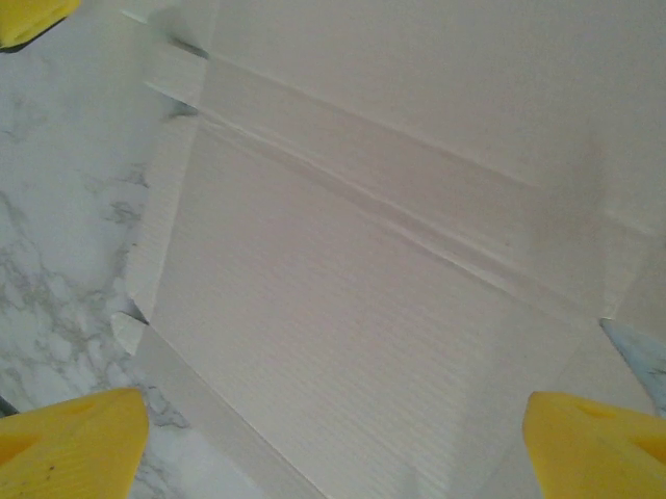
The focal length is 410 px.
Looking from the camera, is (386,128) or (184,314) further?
(184,314)

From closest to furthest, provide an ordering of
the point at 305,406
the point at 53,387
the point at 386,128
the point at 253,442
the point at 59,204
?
the point at 386,128
the point at 305,406
the point at 253,442
the point at 59,204
the point at 53,387

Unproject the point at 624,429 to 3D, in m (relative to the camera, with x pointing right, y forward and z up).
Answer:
(0.051, 0.070, -0.031)

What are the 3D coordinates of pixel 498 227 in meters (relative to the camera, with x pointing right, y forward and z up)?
(0.054, 0.132, 0.008)

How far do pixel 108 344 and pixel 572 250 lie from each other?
0.925 ft

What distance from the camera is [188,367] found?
0.759 ft

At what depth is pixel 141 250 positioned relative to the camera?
0.803 feet

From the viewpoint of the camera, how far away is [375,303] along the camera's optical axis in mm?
160

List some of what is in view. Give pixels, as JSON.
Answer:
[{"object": "crease band", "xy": [395, 197]}]

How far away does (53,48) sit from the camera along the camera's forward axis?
0.906ft

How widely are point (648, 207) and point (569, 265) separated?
2.5 centimetres

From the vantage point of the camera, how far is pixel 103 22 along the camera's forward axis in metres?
0.241

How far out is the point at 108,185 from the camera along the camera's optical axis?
25.7cm

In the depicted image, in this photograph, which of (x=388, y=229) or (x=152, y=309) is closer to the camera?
(x=388, y=229)

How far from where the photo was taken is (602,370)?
0.396 ft

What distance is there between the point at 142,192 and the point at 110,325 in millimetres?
100

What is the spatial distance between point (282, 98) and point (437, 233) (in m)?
0.089

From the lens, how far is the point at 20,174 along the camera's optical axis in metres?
0.326
